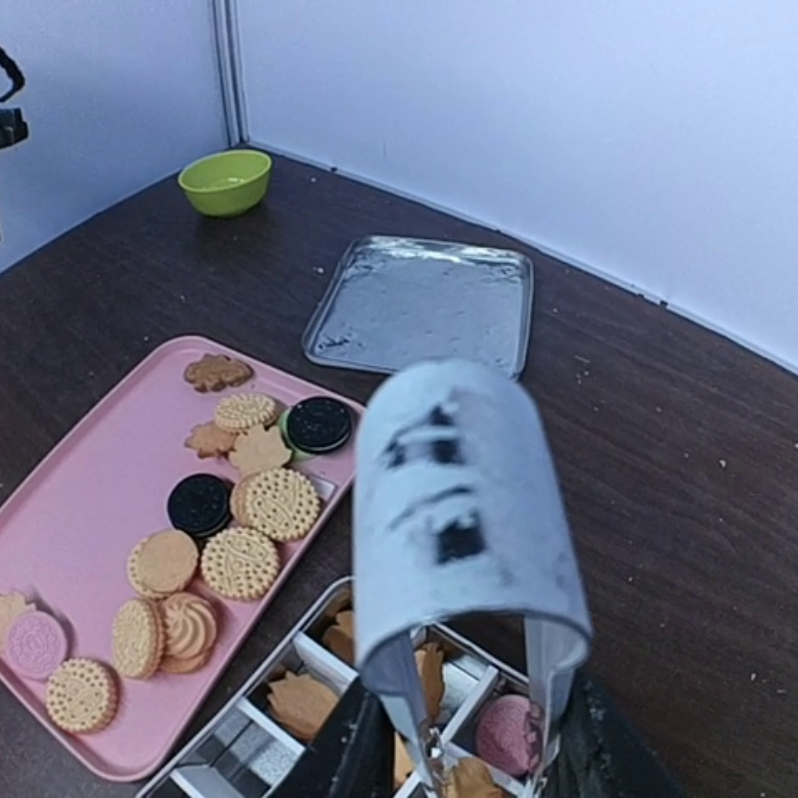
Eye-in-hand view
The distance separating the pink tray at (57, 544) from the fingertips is 364 millimeters.
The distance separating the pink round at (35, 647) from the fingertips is 327 millimeters.
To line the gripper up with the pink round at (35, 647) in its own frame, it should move 267 millimeters left and 156 millimeters down.
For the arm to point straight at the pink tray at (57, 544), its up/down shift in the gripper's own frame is 133 millimeters down.
